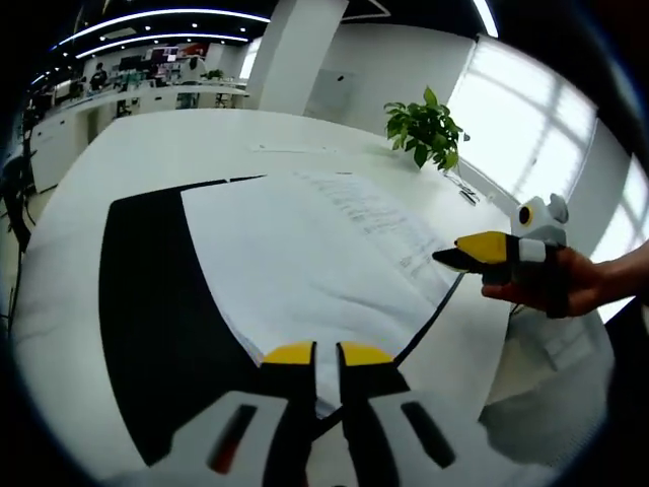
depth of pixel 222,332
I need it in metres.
0.133
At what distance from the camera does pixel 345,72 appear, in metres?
2.521
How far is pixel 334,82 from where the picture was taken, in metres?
2.694
